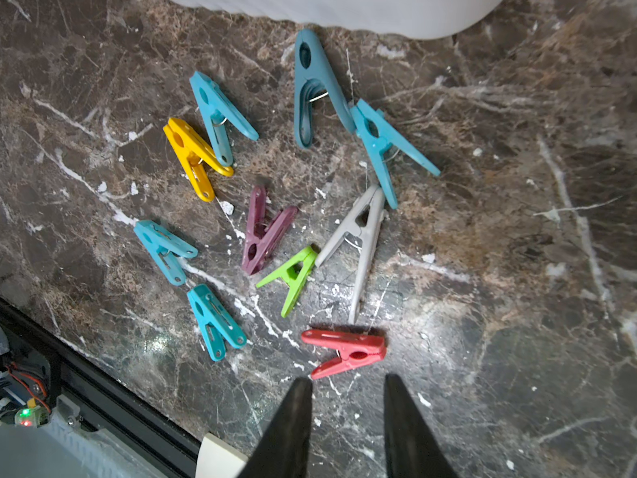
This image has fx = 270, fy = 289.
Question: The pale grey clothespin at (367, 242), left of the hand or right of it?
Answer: right

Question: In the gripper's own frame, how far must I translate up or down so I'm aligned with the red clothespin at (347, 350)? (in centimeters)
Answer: down by 4.8 cm

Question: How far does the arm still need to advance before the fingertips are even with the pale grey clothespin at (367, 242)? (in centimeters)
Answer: 7.2 cm

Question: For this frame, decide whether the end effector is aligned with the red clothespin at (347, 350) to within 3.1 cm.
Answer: nope

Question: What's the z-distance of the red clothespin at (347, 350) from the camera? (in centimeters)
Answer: 17.0 cm

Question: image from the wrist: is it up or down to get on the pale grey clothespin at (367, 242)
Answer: up

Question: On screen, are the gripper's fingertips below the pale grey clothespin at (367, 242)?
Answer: yep

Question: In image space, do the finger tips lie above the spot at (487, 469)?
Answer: yep

